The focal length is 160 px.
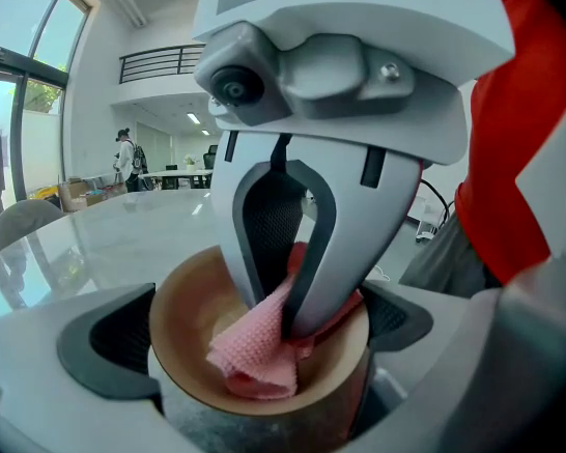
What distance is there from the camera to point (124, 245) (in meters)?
0.17

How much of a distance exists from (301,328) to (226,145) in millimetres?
132

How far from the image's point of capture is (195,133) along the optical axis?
12.290ft

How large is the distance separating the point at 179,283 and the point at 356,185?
101 millimetres

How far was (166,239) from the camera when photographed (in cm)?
21.0

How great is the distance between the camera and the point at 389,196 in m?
0.06

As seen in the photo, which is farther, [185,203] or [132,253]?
[185,203]

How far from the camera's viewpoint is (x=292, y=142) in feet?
0.25

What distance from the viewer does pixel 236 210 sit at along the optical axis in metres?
0.10

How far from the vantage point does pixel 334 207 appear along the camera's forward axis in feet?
0.24

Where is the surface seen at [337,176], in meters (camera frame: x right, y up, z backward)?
(0.026, 0.023, -0.071)

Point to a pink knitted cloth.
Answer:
(255, 357)

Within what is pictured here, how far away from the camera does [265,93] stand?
5.6cm

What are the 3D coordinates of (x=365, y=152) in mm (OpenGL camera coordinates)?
(38, 32, -63)

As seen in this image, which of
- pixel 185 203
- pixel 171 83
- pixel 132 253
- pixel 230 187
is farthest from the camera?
pixel 171 83

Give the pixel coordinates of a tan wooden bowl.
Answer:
(189, 327)

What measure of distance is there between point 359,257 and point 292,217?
0.06 meters

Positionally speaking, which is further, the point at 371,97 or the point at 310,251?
the point at 310,251
